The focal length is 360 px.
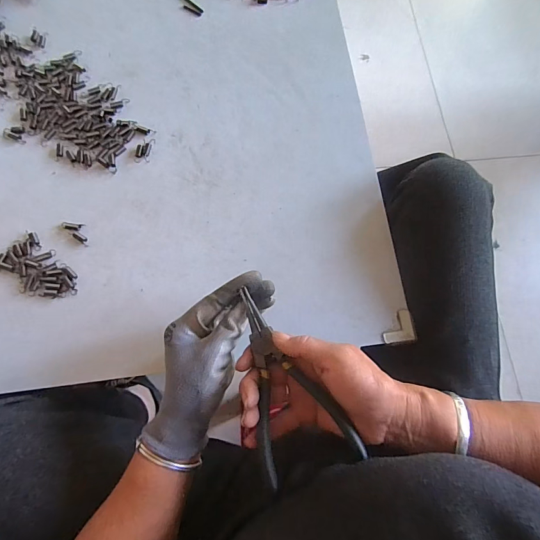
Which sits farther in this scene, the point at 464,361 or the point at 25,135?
the point at 25,135

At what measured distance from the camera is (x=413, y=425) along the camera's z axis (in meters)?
0.288

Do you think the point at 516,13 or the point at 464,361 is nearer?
the point at 464,361

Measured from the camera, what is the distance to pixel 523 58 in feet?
3.381

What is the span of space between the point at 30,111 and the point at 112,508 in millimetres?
499

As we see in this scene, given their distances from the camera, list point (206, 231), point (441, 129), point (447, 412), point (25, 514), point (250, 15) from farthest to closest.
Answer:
1. point (441, 129)
2. point (250, 15)
3. point (206, 231)
4. point (25, 514)
5. point (447, 412)

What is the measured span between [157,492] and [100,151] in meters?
0.406

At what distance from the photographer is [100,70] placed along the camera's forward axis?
0.512 meters

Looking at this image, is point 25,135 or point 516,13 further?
point 516,13

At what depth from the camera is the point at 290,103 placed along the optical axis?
0.501 m

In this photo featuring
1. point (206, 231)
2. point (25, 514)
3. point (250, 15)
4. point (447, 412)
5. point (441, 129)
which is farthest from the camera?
point (441, 129)

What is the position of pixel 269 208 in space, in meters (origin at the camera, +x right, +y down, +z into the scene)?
(0.000, -0.082, 0.465)

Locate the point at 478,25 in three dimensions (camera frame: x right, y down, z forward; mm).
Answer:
(664, -776, 1062)

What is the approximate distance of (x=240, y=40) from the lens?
526 millimetres

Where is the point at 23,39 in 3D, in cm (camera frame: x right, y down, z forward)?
(-36.1, -34.1, 52.1)

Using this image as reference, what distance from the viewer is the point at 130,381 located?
415 mm

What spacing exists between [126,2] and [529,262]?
104.3 cm

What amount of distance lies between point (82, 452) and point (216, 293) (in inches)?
8.53

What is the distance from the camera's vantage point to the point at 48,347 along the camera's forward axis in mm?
423

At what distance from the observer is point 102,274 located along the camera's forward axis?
44.5 cm

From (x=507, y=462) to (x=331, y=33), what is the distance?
57.7 cm

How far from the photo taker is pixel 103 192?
46.8 centimetres

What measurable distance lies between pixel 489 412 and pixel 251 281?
233mm
